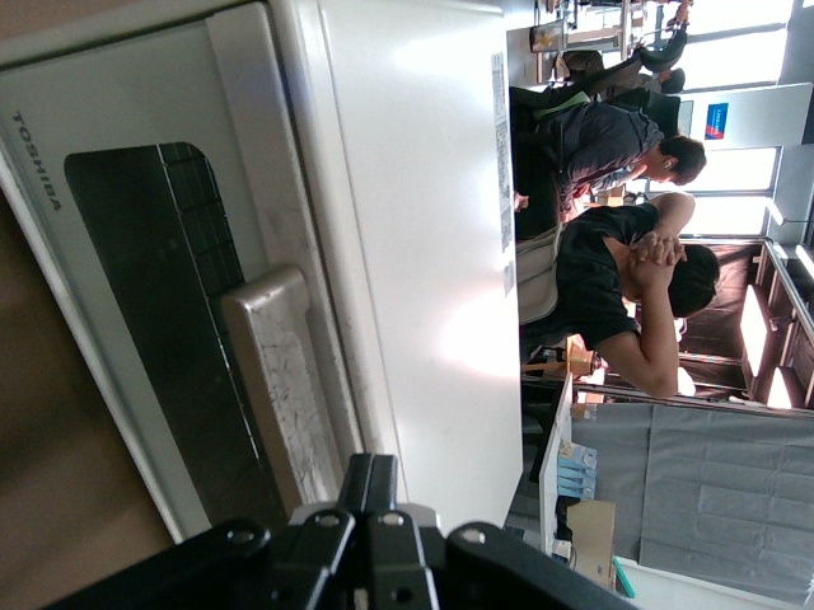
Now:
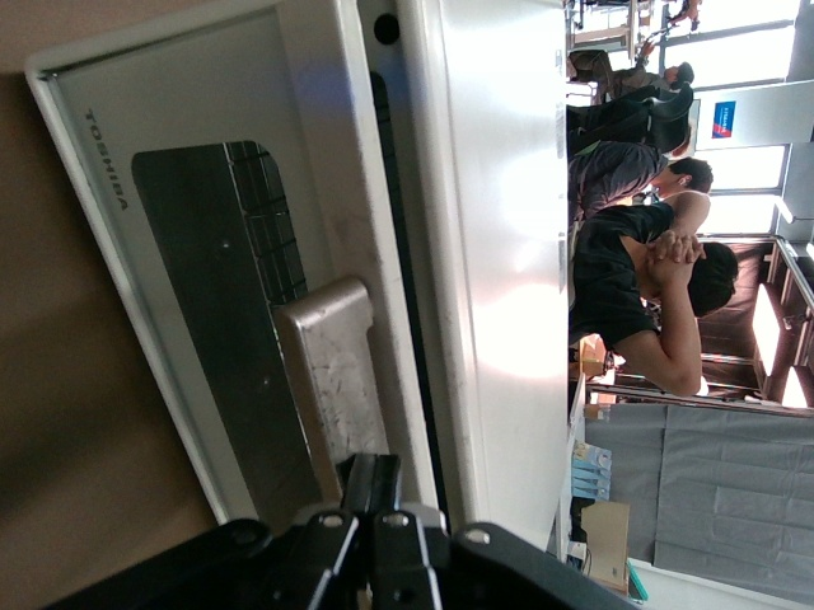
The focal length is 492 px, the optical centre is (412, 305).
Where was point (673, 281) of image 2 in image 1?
[653, 283]
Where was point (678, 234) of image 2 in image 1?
[660, 236]
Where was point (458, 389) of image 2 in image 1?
[362, 393]
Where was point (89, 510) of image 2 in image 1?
[25, 508]
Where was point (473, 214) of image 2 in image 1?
[376, 222]
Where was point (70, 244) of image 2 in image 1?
[4, 244]
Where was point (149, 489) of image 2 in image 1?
[92, 488]
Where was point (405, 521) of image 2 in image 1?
on the gripper
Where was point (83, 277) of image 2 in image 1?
[19, 277]
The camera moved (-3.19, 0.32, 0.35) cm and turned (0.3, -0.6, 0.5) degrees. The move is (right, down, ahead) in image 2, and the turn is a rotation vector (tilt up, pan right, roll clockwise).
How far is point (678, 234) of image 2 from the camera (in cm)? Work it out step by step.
In image 1: (660, 236)
Lens distortion: small
With the camera's turn undone = (660, 236) rotated by (-0.3, 0.6, -0.5) degrees = (666, 236)
Parallax in x = 666 − 678 = -12 px
Pixels from centre = 666 − 412 = 254 px
Depth = (focal length × move right − pixels from centre × move ahead) ÷ parallax = (492 × (-3.19) − 254 × 0.35) ÷ (-12) = (-1569.48 − 88.9) ÷ (-12) = -1658.38 ÷ (-12) = 138.2 cm
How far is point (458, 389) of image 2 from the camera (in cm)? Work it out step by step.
In image 1: (362, 393)
Lens distortion: small
With the camera's turn undone = (362, 393) rotated by (-0.3, 0.6, -0.5) degrees = (368, 396)
Parallax in x = 368 − 458 = -90 px
Pixels from centre = 368 − 412 = -44 px
Depth = (focal length × move right − pixels from centre × move ahead) ÷ parallax = (492 × (-3.19) − (-44) × 0.35) ÷ (-90) = (-1569.48 − (-15.4)) ÷ (-90) = -1554.08 ÷ (-90) = 17.3 cm
